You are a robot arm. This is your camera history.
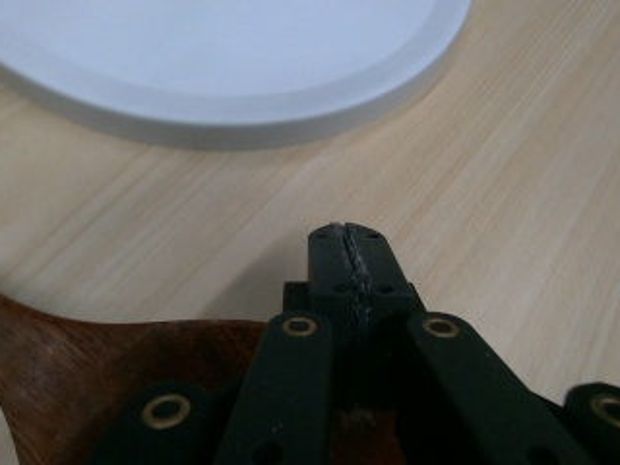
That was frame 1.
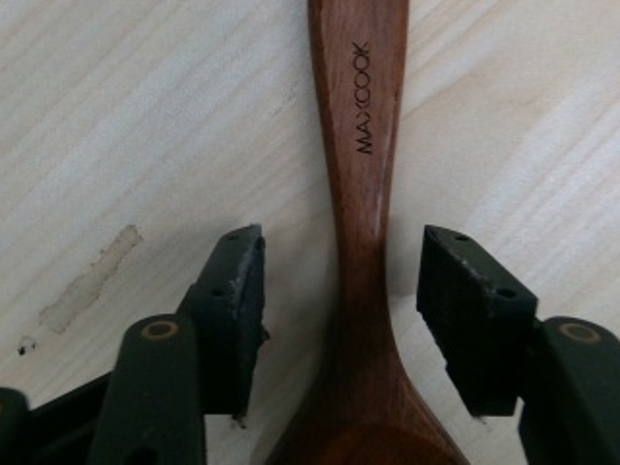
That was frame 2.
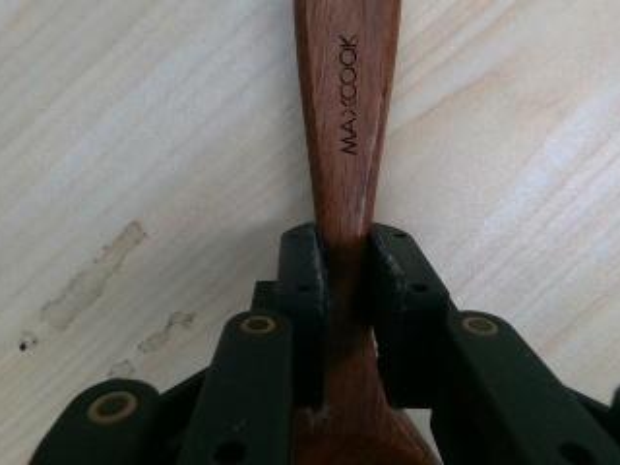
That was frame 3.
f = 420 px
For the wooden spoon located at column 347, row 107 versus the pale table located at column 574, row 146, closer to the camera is the wooden spoon.
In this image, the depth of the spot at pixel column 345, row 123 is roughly 8.5 centimeters.
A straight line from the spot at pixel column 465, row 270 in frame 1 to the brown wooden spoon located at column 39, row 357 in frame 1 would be 11.4 centimeters long.
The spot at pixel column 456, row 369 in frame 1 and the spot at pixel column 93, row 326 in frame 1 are 7.0 centimeters apart.
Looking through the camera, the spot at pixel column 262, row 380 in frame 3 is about 5.7 centimeters away.
